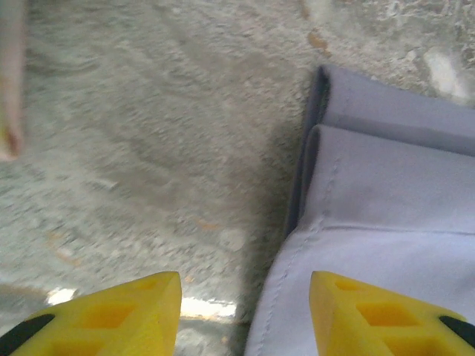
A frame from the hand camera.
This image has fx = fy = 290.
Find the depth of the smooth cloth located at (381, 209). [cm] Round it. 11
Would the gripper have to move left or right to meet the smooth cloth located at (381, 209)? right
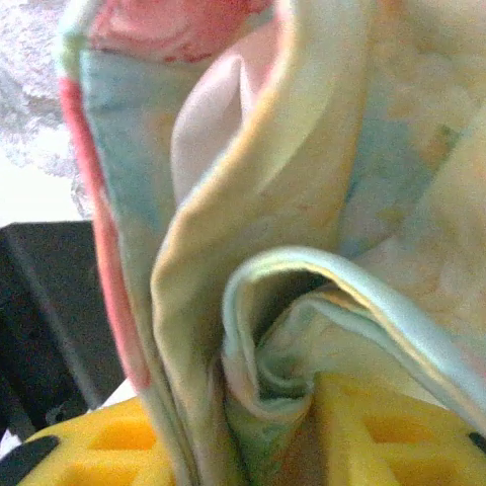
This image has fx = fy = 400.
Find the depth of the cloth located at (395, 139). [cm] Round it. 10
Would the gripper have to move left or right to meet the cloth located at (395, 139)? right
